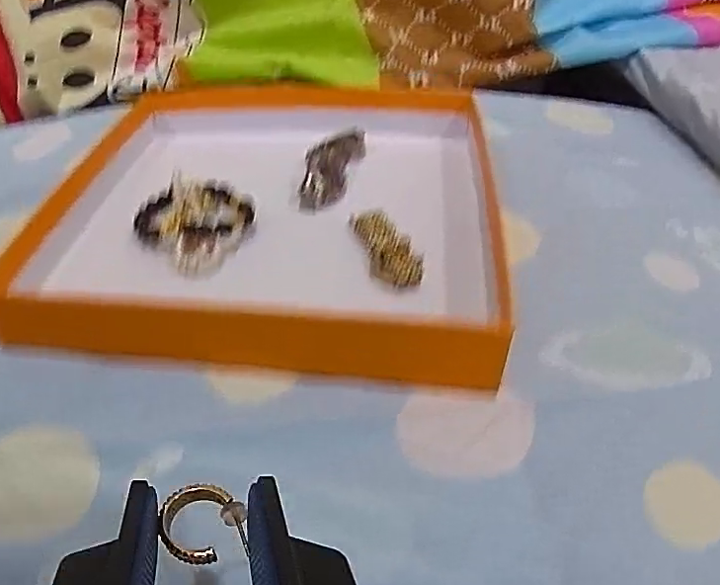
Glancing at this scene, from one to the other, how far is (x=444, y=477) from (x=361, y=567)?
0.040 m

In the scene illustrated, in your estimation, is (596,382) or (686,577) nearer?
(686,577)

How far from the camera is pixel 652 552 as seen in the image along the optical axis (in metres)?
0.163

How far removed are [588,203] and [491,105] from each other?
0.421ft

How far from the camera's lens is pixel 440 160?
345 millimetres

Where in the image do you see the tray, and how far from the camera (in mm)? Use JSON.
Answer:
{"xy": [251, 330], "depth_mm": 205}

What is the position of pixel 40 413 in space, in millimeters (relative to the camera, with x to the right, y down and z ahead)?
(-119, 45, 203)

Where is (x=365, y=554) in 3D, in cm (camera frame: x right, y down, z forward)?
(0.4, 7.5, 16.6)

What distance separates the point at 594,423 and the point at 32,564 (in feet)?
0.634

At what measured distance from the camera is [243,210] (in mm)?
294

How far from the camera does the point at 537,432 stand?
0.200 metres

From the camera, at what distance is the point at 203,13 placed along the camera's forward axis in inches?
18.05

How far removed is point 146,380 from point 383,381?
0.287 feet

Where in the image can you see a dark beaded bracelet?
(192, 226)

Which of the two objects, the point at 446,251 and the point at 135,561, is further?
the point at 446,251

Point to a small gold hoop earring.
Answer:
(187, 528)

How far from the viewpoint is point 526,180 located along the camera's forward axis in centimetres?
32.9

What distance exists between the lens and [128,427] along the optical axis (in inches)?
7.84

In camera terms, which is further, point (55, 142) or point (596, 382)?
point (55, 142)

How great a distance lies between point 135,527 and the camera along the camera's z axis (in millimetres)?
93
